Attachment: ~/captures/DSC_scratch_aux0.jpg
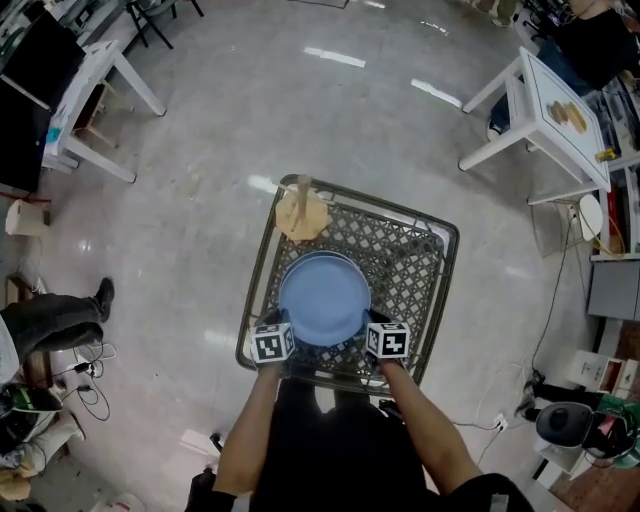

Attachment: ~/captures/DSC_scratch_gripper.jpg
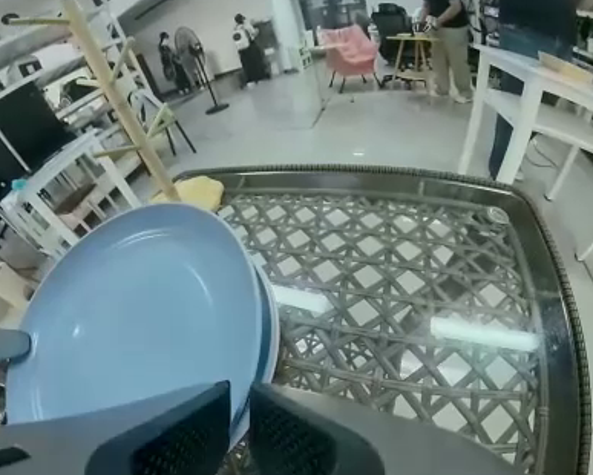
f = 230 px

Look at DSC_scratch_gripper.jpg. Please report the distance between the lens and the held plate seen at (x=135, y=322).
~0.14 meters.
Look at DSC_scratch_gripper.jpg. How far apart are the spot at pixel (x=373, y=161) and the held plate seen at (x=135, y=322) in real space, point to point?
~1.76 meters.
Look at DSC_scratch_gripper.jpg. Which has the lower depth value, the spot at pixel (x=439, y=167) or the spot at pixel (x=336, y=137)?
The spot at pixel (x=439, y=167).
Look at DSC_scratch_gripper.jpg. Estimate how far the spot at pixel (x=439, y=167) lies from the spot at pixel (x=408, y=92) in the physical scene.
~1.98 meters.
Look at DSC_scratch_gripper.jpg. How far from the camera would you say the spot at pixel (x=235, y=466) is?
~0.12 meters.
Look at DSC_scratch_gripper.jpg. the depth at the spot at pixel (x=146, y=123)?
~1.76 meters.
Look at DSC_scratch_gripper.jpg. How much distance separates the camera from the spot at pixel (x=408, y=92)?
~2.81 meters.
